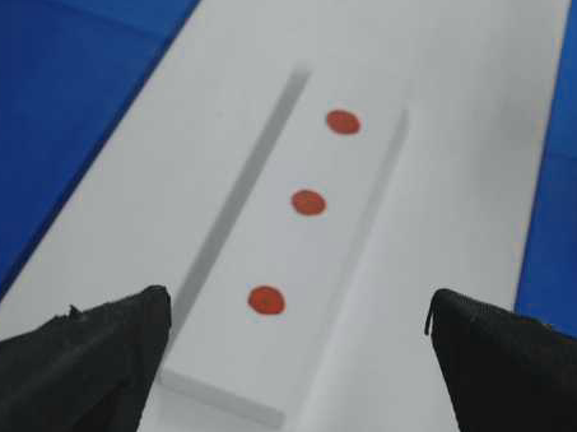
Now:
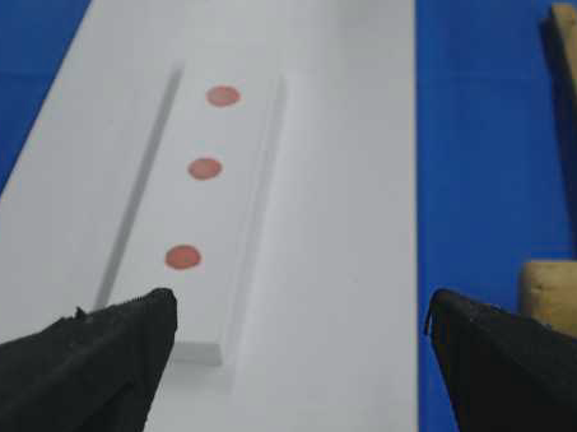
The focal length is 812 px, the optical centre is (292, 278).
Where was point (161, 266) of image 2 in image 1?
[243, 306]
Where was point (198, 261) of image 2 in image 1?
[281, 309]
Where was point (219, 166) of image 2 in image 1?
[324, 203]
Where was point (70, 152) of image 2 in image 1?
[170, 139]
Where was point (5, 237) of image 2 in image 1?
[85, 220]
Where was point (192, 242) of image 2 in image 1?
[279, 286]
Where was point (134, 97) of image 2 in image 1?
[247, 93]
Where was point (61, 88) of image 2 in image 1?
[174, 61]
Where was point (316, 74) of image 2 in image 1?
[440, 118]
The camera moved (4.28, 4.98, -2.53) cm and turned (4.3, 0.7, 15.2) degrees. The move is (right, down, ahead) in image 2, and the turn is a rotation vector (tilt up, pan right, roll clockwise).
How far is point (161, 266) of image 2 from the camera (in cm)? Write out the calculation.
Same point in image 1: (243, 306)
Lens distortion: small
Without the rotation = (243, 306) rotated by (-4.3, -0.7, -15.2) degrees = (250, 380)
Parallax in y = 380 - 266 = 114 px
Pixels from centre = 380 - 278 = 102 px
Depth = (focal length × move down - pixels from centre × move ahead) / parallax = (812 × 4.98 - 102 × (-2.53)) / 114 = (4043.76 - (-258.06)) / 114 = 4301.82 / 114 = 37.7 cm
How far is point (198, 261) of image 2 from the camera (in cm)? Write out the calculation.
Same point in image 1: (281, 309)
Lens distortion: small
Without the rotation = (281, 309) rotated by (-4.3, -0.7, -15.2) degrees = (288, 373)
Parallax in y = 373 - 261 = 112 px
Pixels from centre = 373 - 278 = 95 px
Depth = (focal length × move down - pixels from centre × move ahead) / parallax = (812 × 4.98 - 95 × (-2.53)) / 112 = (4043.76 - (-240.35)) / 112 = 4284.11 / 112 = 38.3 cm
